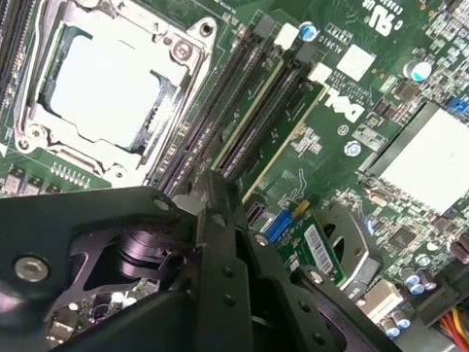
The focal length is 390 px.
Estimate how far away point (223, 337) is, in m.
0.074
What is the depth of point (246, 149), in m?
0.195
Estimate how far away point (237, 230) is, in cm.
13.3
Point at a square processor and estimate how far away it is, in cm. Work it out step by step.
Location: (438, 158)
Edge pixels: (413, 197), (462, 123)
Span in pixels = sqrt((462 - 413)**2 + (197 - 123)**2) = 89 px
True span ~ 4.1 cm
Distance = focal length * true span / span in pixels = 390 * 4.1 / 89 = 18.0 cm
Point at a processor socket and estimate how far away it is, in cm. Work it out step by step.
Location: (118, 73)
Edge pixels: (87, 170), (135, 3)
Span in pixels = sqrt((135 - 87)**2 + (170 - 3)**2) = 174 px
True span ~ 8.4 cm
Distance = focal length * true span / span in pixels = 390 * 8.4 / 174 = 18.8 cm
